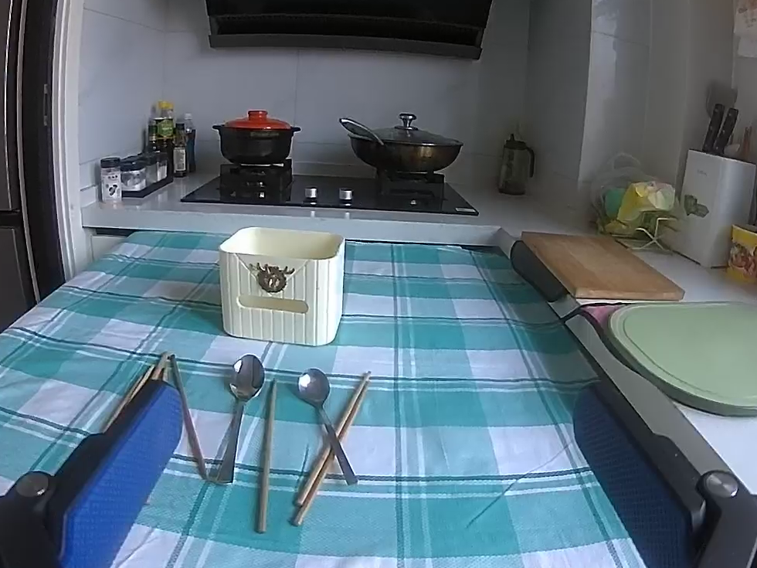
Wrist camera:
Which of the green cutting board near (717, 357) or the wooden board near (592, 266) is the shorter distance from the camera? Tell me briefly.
It's the green cutting board.
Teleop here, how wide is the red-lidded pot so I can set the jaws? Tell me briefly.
0.206 m, roughly.
